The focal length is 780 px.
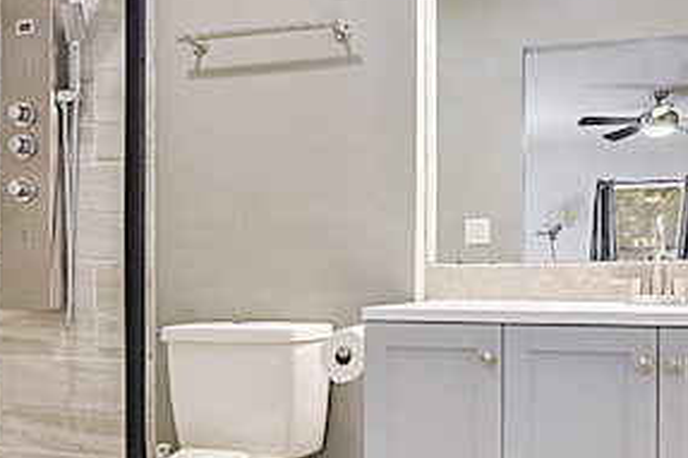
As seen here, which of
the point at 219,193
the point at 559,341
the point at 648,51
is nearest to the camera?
the point at 559,341

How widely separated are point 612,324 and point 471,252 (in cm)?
72

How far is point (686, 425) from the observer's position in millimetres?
1453

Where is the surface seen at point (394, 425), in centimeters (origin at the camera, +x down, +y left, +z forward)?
(44, -12, 172)

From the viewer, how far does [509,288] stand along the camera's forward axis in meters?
2.16

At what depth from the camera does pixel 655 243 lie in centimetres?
199

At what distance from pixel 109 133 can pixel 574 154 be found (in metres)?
1.45

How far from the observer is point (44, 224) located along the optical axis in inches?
104

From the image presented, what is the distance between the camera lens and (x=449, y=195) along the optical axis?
226 centimetres

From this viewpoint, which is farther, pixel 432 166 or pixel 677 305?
pixel 432 166

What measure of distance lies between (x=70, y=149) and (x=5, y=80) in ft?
1.09

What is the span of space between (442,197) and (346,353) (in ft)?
2.02

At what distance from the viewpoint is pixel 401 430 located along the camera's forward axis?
67.5 inches

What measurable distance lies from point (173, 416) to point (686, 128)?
1.67m

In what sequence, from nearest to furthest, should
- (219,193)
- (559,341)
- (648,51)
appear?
(559,341) < (648,51) < (219,193)

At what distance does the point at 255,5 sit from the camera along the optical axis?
246 centimetres

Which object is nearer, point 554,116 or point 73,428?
point 554,116

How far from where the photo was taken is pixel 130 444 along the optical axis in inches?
97.9

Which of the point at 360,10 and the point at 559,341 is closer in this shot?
the point at 559,341

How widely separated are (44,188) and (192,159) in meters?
0.51

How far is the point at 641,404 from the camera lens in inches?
58.9

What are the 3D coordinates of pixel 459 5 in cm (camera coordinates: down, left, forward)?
(-64, -34, 226)

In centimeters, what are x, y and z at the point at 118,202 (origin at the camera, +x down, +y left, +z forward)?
(-8, 69, 259)
